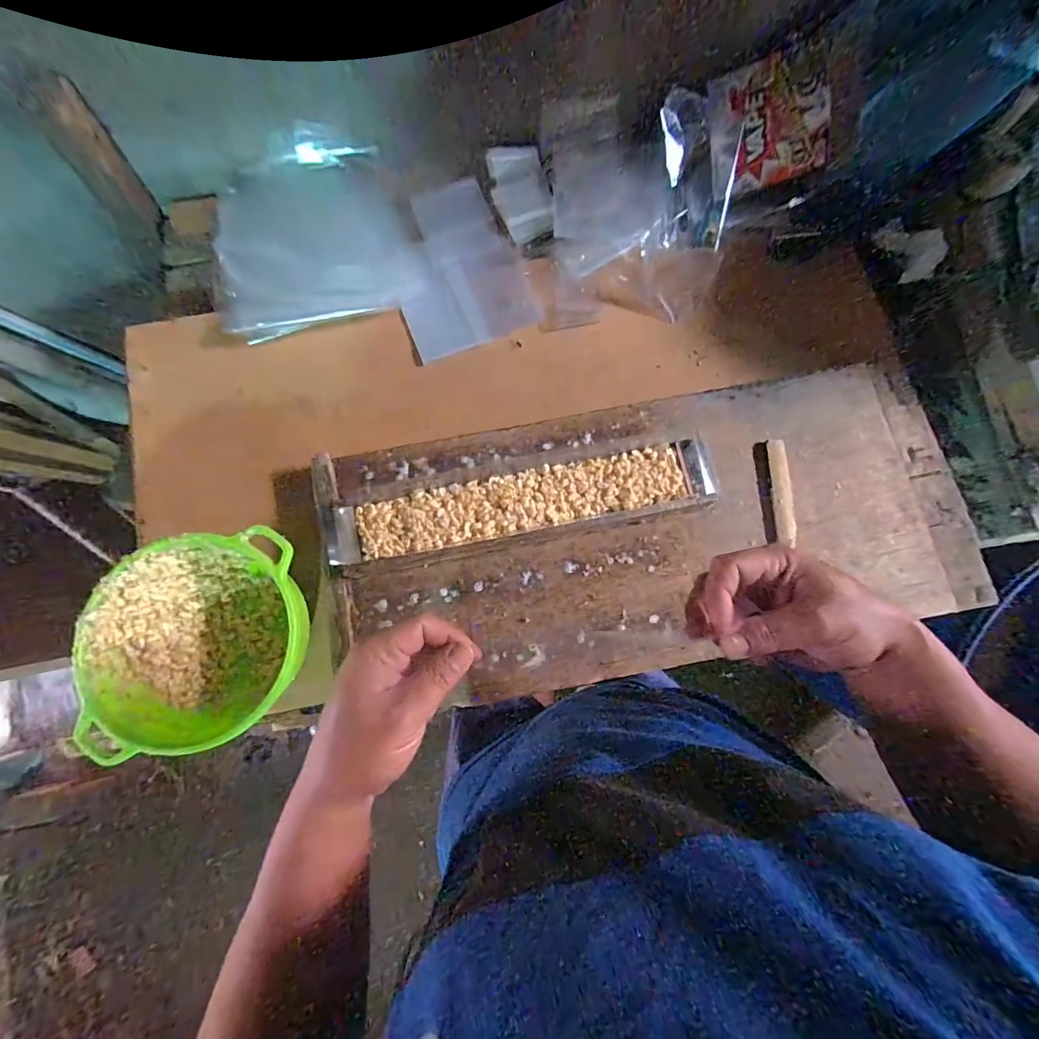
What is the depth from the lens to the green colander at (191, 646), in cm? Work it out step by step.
Opposite edges: (189, 533), (189, 756)
True size parallel to the image plane ≈ 24.2 cm
Size in pixels = 756 − 533 = 223 px
Focal length ≈ 450 px
Distance from the camera = focal length × true size ÷ size in pixels = 450 × 24.2 ÷ 223 = 48.8 cm
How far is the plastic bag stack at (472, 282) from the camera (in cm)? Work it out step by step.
Opposite edges: (427, 191), (485, 344)
True size parallel to the image plane ≈ 23.2 cm
Size in pixels = √((485 − 427)² + (344 − 191)²) = 164 px
Distance from the camera = focal length × true size ÷ size in pixels = 450 × 23.2 ÷ 164 = 63.7 cm
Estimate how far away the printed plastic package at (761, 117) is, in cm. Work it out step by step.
Opposite edges: (822, 36), (716, 198)
True size parallel to the image plane ≈ 24.5 cm
Size in pixels = √((822 − 716)² + (198 − 36)²) = 194 px
Distance from the camera = focal length × true size ÷ size in pixels = 450 × 24.5 ÷ 194 = 56.8 cm
